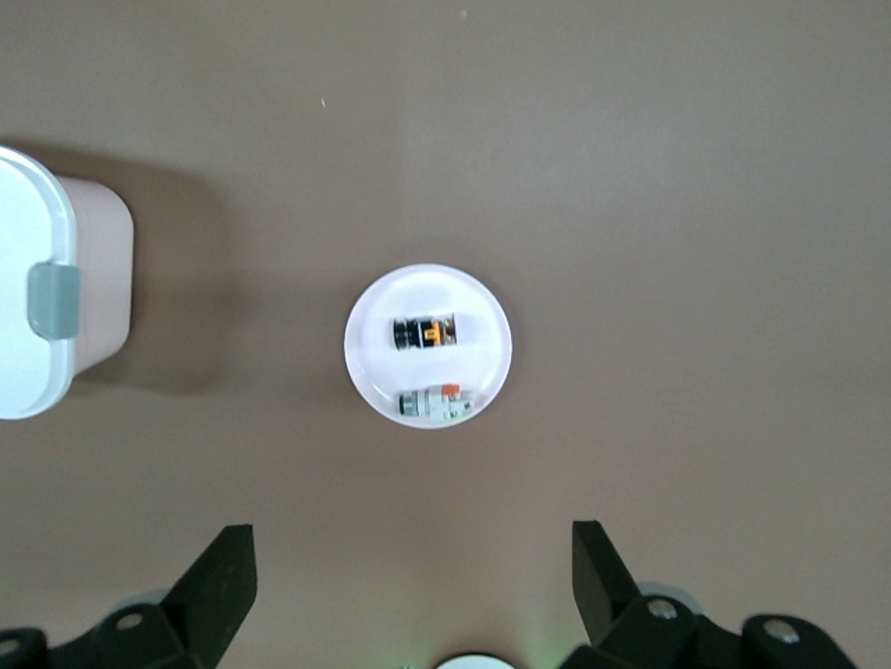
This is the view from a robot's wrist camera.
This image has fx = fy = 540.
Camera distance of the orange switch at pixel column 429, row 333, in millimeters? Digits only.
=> 572
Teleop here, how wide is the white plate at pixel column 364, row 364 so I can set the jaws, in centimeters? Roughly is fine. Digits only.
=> 19
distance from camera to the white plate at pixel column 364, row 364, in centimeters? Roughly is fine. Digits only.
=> 61
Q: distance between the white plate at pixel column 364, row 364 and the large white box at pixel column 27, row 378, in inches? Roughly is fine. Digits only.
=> 12
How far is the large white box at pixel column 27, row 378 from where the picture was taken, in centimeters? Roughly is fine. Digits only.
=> 46
